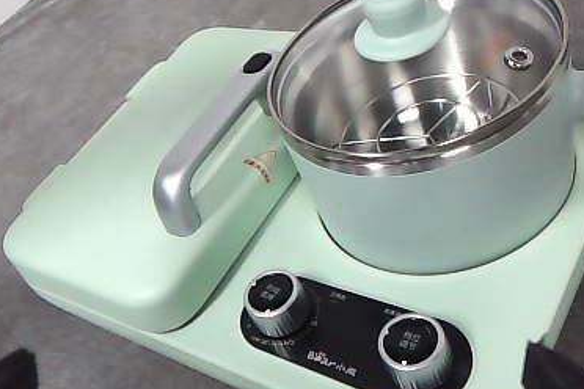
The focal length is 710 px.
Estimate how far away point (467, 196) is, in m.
0.34
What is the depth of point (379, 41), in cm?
35.7
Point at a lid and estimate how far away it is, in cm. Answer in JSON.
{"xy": [426, 68], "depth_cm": 35.8}
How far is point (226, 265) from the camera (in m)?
0.43
